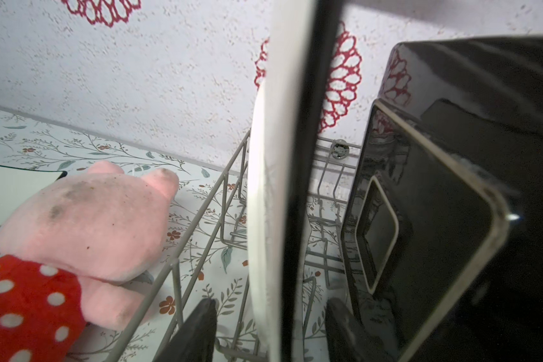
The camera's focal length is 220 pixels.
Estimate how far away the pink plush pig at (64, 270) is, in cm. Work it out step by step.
Real size ≈ 10.6 cm
Opposite edges: (19, 207), (105, 327)
Size in pixels = √((105 - 19)² + (327 - 207)²) = 148 px
Distance from the camera = focal length · real size / size in pixels = 220 · 10.6 / 148 = 15.8 cm
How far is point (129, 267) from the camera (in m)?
0.17
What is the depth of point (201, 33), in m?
0.34
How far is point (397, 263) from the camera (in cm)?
11.7
